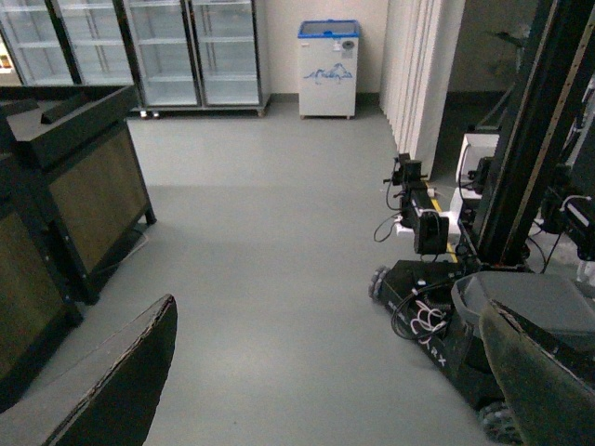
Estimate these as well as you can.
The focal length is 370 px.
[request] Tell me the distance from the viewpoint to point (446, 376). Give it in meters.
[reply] 1.010 meters
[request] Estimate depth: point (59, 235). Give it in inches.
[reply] 50.5 inches
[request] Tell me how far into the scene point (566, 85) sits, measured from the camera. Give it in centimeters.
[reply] 81.0 centimeters
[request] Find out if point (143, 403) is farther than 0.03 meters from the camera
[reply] yes
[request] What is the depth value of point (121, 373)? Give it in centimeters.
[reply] 7.3 centimeters
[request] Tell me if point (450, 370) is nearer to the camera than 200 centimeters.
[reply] yes
